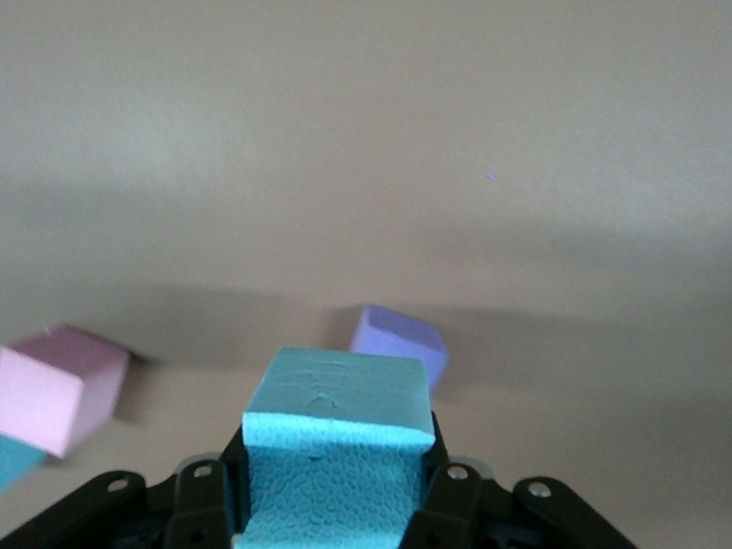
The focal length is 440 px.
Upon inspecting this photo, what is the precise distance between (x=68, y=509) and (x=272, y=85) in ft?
0.97

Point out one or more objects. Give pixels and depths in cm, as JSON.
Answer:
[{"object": "light blue block", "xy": [337, 439], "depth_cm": 12.8}, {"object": "purple block", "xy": [398, 341], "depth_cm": 29.9}]

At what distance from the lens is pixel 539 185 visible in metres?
0.34

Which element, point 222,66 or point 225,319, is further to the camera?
point 225,319

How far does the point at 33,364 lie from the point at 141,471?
140mm

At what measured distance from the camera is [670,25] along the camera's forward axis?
1.025 feet

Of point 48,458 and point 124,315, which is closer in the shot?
point 124,315

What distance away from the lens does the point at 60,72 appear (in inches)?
12.57

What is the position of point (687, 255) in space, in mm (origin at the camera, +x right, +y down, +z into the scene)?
(250, -19, 345)

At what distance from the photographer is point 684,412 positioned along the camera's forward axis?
0.37 m

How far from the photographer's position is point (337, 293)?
0.35m

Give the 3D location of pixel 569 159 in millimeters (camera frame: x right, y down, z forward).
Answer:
(150, -90, 331)

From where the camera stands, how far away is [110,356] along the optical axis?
34.4 cm

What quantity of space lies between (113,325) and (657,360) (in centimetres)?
44.5

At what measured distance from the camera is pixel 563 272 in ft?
1.14

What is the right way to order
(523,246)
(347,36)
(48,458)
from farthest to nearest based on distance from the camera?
(48,458)
(523,246)
(347,36)

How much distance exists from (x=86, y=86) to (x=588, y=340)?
0.43m

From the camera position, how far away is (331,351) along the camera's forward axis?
0.17 metres
